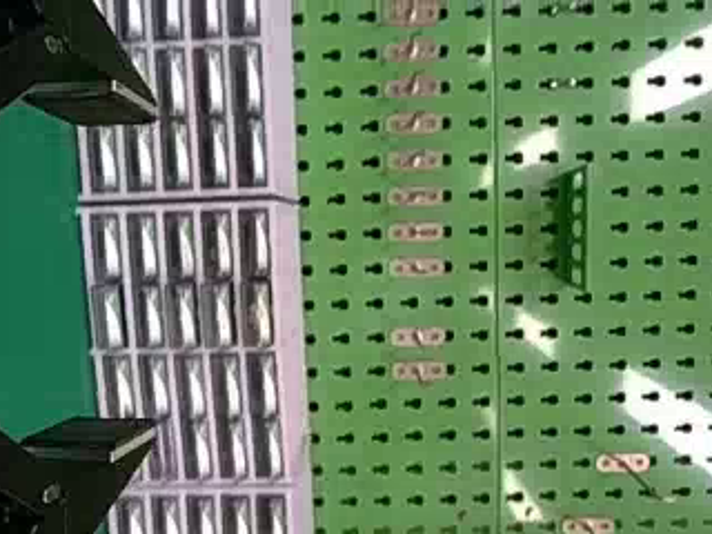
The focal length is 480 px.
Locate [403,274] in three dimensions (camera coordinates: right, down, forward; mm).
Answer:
(68, 11, 680)

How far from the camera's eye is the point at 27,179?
0.482m

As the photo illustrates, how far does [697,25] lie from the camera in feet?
2.067

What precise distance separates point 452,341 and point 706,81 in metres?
0.500

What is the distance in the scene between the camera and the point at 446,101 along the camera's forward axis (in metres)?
0.659

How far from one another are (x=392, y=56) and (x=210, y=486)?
595 mm

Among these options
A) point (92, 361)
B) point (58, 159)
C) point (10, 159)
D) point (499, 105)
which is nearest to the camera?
point (10, 159)

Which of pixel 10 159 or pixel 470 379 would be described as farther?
pixel 470 379

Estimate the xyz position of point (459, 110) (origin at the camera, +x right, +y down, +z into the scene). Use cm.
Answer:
(14.3, -21.6, 65.9)

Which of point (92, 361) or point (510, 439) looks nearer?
point (92, 361)

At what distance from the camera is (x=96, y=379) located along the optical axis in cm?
56.2

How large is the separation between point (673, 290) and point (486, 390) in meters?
0.301

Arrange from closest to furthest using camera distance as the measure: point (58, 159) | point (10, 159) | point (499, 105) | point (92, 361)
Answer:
point (10, 159), point (58, 159), point (92, 361), point (499, 105)

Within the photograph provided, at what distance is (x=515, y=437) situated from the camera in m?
0.693

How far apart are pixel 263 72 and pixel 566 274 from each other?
46.8 cm

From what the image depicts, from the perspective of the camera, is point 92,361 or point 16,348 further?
point 92,361

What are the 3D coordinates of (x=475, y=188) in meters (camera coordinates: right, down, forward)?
(0.166, -0.110, 0.665)

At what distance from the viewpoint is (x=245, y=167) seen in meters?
0.536

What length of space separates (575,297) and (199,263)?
51.1cm

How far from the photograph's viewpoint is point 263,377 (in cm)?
54.0

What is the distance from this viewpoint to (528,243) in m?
0.668

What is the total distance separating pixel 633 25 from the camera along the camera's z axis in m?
0.635

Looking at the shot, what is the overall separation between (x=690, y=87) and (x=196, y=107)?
64.4 cm
